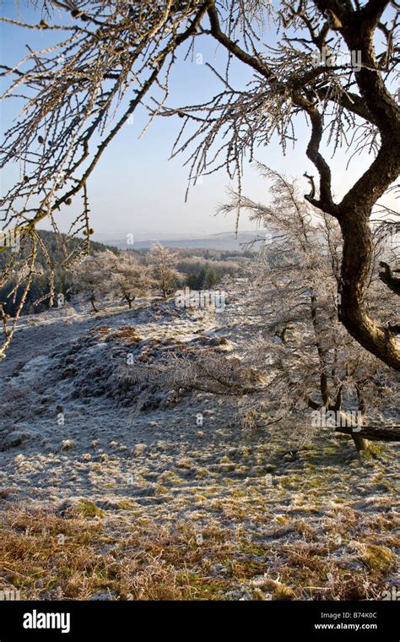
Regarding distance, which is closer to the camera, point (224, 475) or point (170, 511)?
point (170, 511)

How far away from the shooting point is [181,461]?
34.3 feet

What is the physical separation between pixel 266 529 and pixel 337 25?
20.5 feet

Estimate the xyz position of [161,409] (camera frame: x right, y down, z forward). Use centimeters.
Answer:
(-177, 407, 1546)

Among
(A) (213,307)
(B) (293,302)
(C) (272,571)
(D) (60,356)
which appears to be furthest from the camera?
(A) (213,307)

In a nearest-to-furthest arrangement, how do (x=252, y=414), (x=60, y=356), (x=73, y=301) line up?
(x=252, y=414)
(x=60, y=356)
(x=73, y=301)

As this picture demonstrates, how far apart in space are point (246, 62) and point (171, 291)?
45188 millimetres

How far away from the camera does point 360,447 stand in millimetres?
9266

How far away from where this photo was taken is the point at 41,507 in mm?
6949

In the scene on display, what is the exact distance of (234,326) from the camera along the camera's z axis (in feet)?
69.3

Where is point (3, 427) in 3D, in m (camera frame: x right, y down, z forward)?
(-8.90, 4.84, 15.20)

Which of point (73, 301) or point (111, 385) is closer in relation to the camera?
point (111, 385)

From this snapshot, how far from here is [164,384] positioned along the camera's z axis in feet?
29.2

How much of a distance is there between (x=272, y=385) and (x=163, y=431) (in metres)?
6.44

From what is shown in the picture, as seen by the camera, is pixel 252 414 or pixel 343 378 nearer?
pixel 343 378

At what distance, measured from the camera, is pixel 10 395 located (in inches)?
744

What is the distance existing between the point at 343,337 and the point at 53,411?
14482mm

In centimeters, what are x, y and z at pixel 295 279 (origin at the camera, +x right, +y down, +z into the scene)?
(229, -100, 801)

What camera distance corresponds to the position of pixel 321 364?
789 cm

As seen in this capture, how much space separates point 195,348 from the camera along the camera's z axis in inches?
774

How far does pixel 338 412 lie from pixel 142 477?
5.75 m

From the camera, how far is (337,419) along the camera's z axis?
835cm

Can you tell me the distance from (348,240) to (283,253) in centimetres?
616
